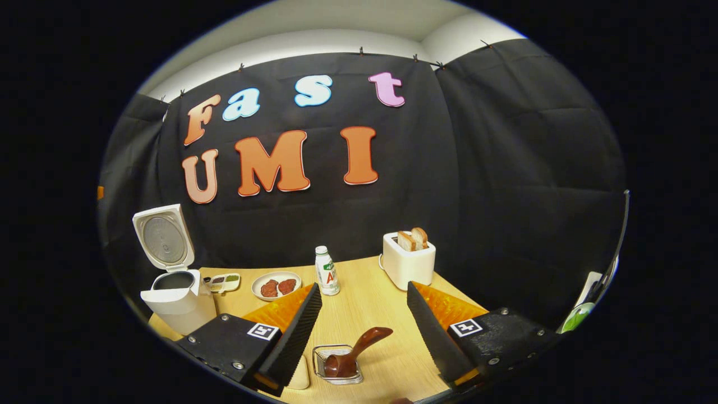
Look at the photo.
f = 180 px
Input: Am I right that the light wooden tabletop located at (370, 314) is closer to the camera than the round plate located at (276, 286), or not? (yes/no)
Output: yes
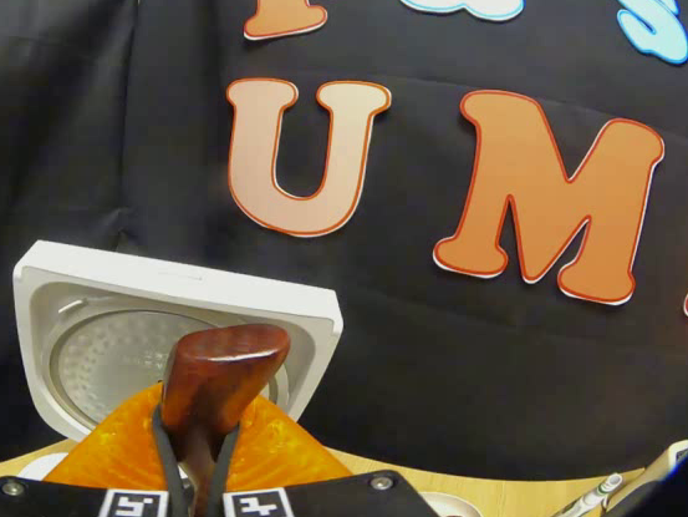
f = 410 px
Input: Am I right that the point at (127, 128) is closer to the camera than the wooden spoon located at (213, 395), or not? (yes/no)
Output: no
